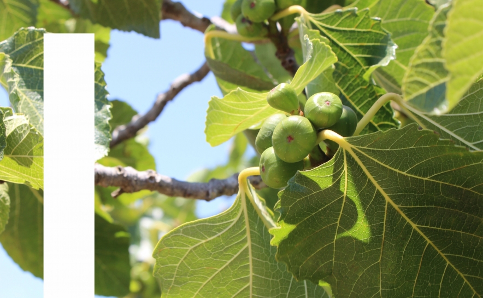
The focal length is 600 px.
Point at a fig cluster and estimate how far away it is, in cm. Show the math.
Pixel: (298, 132)
Endpoints: (259, 166), (337, 96)
Span in pixels = √((337 − 259)² + (166 − 96)²) = 105 px
True span ≈ 6.1 cm
Distance = focal length × true span / span in pixels = 600 × 6.1 / 105 = 34.9 cm
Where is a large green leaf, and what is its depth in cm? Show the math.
Pixel: (256, 103)
Endpoints: (206, 134), (333, 52)
Span in pixels = √((333 − 206)² + (134 − 52)²) = 151 px
True span ≈ 10.2 cm
Distance = focal length × true span / span in pixels = 600 × 10.2 / 151 = 40.5 cm
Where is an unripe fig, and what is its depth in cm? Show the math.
Pixel: (294, 138)
Endpoints: (281, 159), (306, 118)
Span in pixels = √((306 − 281)² + (159 − 118)²) = 48 px
True span ≈ 2.7 cm
Distance = focal length × true span / span in pixels = 600 × 2.7 / 48 = 33.8 cm
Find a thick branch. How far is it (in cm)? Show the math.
Pixel: (166, 183)
Endpoints: (94, 177), (264, 187)
Span in pixels = √((264 − 94)² + (187 − 177)²) = 170 px
True span ≈ 14.3 cm
Distance = focal length × true span / span in pixels = 600 × 14.3 / 170 = 50.5 cm
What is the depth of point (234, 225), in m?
0.410
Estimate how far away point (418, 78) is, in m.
0.293
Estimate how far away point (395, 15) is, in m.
0.475
